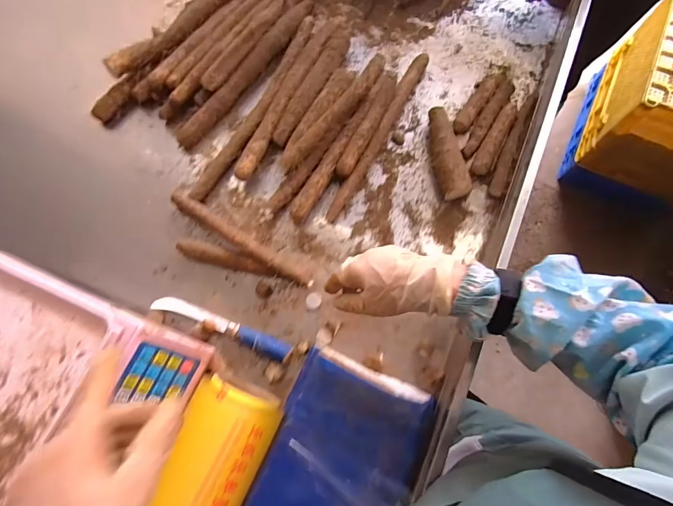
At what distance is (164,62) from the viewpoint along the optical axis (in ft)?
2.021

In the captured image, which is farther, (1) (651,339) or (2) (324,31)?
(2) (324,31)

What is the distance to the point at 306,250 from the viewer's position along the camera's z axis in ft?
1.788

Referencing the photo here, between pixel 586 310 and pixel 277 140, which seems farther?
pixel 277 140

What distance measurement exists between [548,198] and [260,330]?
141.2 cm

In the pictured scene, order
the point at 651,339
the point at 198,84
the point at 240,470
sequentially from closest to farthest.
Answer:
the point at 651,339 → the point at 240,470 → the point at 198,84

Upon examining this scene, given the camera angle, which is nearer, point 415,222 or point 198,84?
point 415,222

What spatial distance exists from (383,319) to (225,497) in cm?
27.2

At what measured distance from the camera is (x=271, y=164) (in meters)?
0.582

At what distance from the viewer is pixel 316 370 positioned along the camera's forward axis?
1.458 ft

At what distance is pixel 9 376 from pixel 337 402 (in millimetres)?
342

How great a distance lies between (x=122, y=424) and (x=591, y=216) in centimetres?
178.3

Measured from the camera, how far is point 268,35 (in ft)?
2.076

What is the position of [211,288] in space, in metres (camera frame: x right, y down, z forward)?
(-0.178, 0.052, 0.539)

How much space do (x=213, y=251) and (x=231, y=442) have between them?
0.255m

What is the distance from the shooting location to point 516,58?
2.081 feet

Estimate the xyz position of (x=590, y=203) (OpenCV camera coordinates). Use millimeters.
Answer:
(1093, -211, 1498)

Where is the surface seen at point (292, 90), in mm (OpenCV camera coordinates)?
(-71, -268, 612)

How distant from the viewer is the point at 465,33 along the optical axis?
65.8cm

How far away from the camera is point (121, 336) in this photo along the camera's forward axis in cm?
43.5

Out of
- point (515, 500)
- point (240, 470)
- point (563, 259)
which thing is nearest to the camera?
point (515, 500)

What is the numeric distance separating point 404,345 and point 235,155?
38.6 cm

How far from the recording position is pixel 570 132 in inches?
55.82
